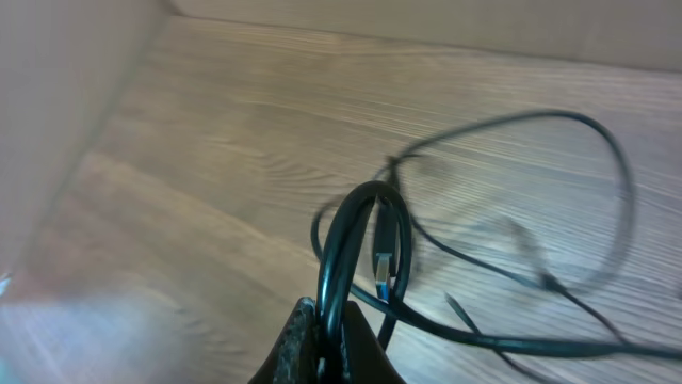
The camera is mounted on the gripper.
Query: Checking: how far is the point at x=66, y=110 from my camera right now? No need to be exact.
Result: 74 centimeters
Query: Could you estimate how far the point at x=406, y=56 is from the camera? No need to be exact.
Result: 56 centimeters
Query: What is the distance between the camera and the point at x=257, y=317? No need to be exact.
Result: 50 centimeters
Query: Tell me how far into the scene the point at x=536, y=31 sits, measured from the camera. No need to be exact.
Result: 45 centimeters
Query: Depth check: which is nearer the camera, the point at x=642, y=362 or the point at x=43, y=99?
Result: the point at x=642, y=362
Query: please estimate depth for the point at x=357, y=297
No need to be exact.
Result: 46 centimeters
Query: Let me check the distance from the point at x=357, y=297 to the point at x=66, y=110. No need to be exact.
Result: 75 centimeters
